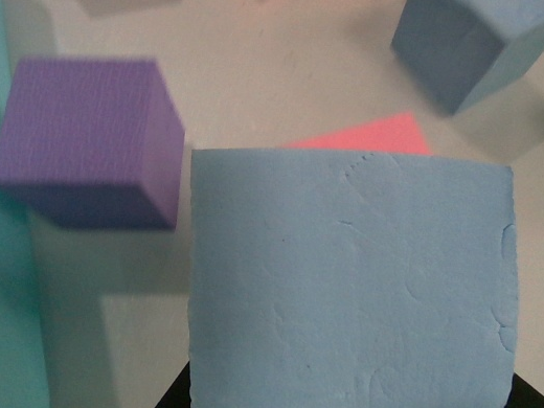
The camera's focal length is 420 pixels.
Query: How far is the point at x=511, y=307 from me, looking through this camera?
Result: 2.7 inches
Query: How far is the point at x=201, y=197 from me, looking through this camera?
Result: 2.7 inches
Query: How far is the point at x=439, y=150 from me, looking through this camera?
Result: 9.3 inches
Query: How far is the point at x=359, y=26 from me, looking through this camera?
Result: 10.7 inches
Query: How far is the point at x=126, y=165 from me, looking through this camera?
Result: 6.3 inches
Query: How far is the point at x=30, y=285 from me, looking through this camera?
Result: 7.8 inches
